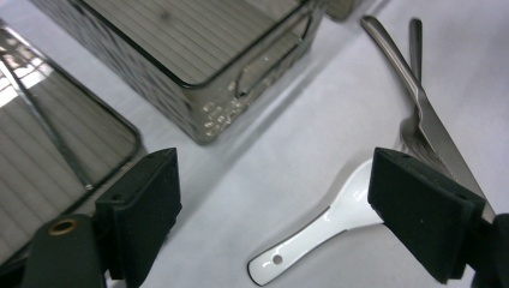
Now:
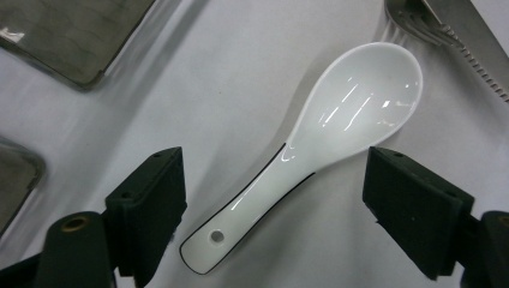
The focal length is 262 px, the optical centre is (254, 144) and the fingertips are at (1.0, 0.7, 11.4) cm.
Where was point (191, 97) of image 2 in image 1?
[269, 164]
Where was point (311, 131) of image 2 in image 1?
[347, 202]
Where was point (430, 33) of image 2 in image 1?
[428, 156]
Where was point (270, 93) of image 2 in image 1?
[321, 171]
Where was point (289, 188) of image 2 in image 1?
[330, 236]
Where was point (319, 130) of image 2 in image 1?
[353, 202]
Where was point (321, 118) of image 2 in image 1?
[355, 194]
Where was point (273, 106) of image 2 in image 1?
[321, 181]
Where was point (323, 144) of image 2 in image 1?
[354, 213]
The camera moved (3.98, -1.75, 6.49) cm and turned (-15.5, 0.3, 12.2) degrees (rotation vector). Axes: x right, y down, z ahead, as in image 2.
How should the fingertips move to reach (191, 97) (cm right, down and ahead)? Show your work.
Same point in image 1: (269, 164)
Lens distortion: small
Corrected for the turn = (269, 164) rotated by (15.5, -0.3, -12.2) degrees = (264, 89)
Shift in x = 264 - 191 = 73 px
Pixels from centre = 264 - 254 = 10 px
Depth = (focal length * move right - pixels from centre * move ahead) / shift = (262 * 3.98 - 10 * 6.49) / 73 = (1042.76 - 64.9) / 73 = 977.86 / 73 = 13.4 cm
Right of the camera = (x - centre x) * depth / focal length = (191 - 254) * 13.4 / 262 = -3.2 cm
Down from the camera = (y - centre y) * depth / focal length = (97 - 144) * 13.4 / 262 = -2.4 cm
From the fingertips = (right, down, depth) - fingertips = (-3.2, -2.4, 13.4) - (1.0, 0.7, 11.4) = (-4.2, -3.1, 2.0) cm
If I closed now, would that point be between the fingertips? no
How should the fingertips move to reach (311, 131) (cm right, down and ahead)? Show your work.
Same point in image 1: (347, 202)
Lens distortion: small
Corrected for the turn = (347, 202) rotated by (15.5, -0.3, -12.2) degrees = (347, 110)
Shift in x = 347 - 311 = 36 px
Pixels from centre = 347 - 254 = 93 px
Depth = (focal length * move right - pixels from centre * move ahead) / shift = (262 * 3.98 - 93 * 6.49) / 36 = (1042.76 - 603.57) / 36 = 439.19 / 36 = 12.2 cm
Right of the camera = (x - centre x) * depth / focal length = (311 - 254) * 12.2 / 262 = 2.7 cm
Down from the camera = (y - centre y) * depth / focal length = (131 - 144) * 12.2 / 262 = -0.6 cm
From the fingertips = (right, down, depth) - fingertips = (2.7, -0.6, 12.2) - (1.0, 0.7, 11.4) = (1.7, -1.3, 0.8) cm
If I closed now, would that point be between the fingertips? maybe
